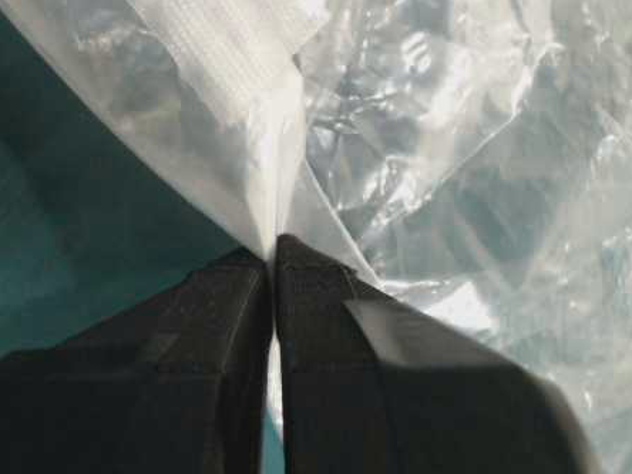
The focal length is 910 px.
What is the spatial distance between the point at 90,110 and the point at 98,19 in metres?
0.017

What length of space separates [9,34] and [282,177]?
0.055m

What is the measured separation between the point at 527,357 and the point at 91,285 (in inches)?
4.06

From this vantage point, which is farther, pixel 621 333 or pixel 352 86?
pixel 621 333

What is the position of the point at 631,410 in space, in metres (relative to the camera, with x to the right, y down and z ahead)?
(0.081, 0.044, 0.234)

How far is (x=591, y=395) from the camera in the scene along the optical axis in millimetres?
223

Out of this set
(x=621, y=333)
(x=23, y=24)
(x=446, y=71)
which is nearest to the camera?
(x=23, y=24)

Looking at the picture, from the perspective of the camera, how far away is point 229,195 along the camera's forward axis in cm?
16.4

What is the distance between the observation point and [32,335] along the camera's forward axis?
0.475 ft

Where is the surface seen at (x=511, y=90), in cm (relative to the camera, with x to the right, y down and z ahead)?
(4.3, -3.2, 20.0)

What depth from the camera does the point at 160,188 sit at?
0.560 feet

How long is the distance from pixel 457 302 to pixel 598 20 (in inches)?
3.12

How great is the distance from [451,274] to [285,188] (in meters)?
0.046

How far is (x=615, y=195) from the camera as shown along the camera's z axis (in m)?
0.221

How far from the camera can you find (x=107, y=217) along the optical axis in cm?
15.1

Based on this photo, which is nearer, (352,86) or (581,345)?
(352,86)

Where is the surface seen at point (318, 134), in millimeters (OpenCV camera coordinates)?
(0, -20, 178)

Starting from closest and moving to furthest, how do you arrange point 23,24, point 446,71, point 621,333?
point 23,24, point 446,71, point 621,333

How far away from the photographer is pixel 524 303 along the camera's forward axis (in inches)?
8.05

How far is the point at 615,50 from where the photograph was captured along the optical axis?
22.1 cm

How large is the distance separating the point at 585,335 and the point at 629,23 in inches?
3.06

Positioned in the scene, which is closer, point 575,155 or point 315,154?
point 315,154

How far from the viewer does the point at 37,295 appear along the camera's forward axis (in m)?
0.144
